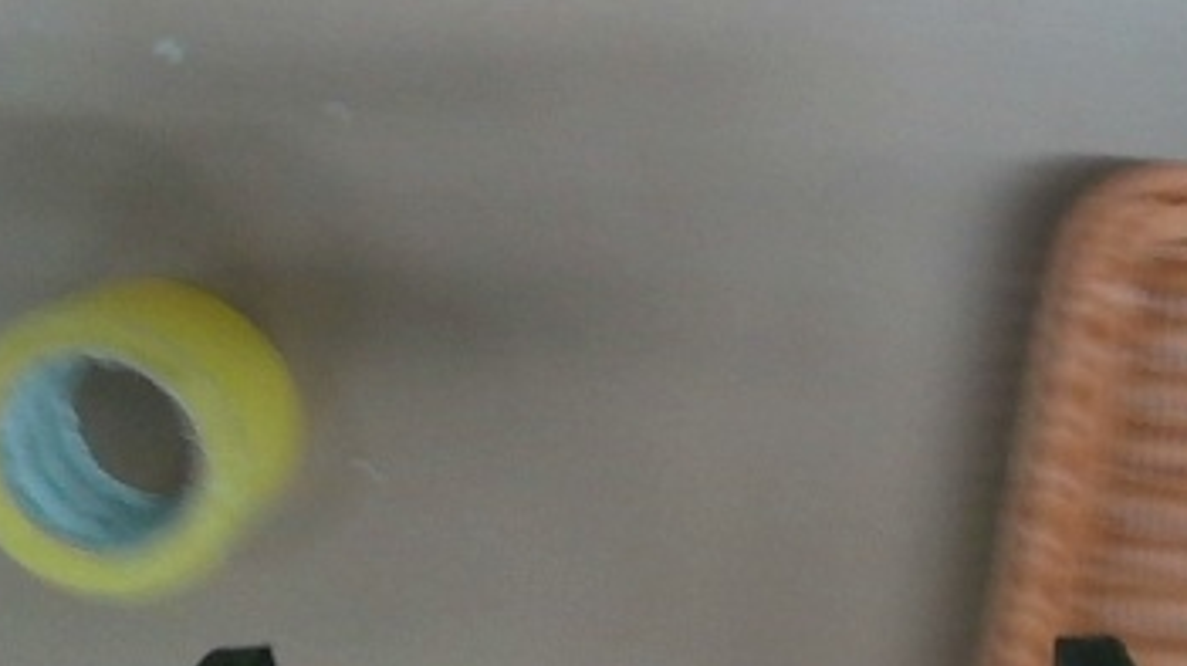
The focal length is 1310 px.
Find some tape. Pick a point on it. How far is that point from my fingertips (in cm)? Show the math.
Where the fingertips would meet: at (669, 664), depth ≈ 16.4 cm
Tape: at (106, 535), depth ≈ 46.9 cm
Ahead = object depth - fingertip depth = 46.9 - 16.4 = 30.5 cm
Right of the fingertips ≈ -22.4 cm
Down from the fingertips ≈ 6.6 cm
Straight-line distance = sqrt(ahead^2 + right^2 + down^2) = sqrt(30.5^2 + (-22.4)^2 + 6.6^2) = 38.4 cm
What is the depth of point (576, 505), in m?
0.507
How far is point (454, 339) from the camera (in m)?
0.499
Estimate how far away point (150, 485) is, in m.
0.502
